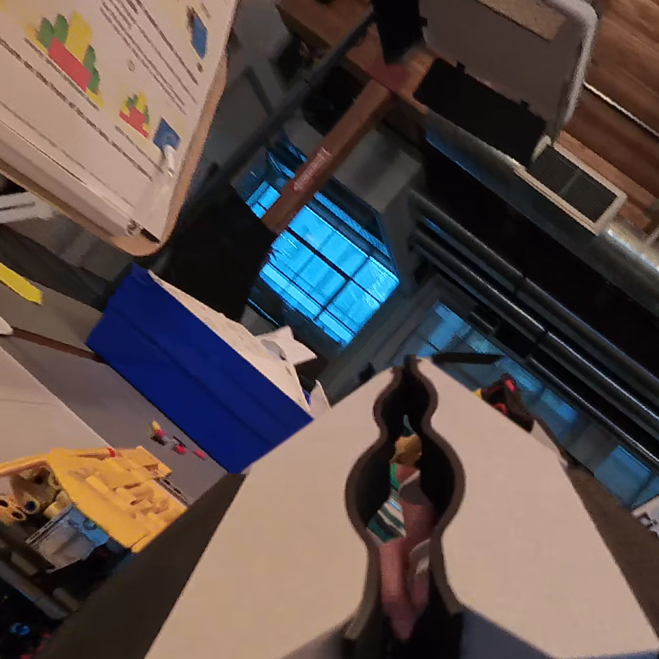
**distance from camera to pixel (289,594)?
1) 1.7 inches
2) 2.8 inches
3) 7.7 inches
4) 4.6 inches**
2

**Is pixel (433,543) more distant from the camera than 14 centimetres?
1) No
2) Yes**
1

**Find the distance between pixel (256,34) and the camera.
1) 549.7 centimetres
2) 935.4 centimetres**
1

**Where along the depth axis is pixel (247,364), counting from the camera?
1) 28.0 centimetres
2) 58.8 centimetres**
2

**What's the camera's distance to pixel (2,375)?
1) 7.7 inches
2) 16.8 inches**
2

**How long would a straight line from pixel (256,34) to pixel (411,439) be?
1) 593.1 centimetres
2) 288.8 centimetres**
1

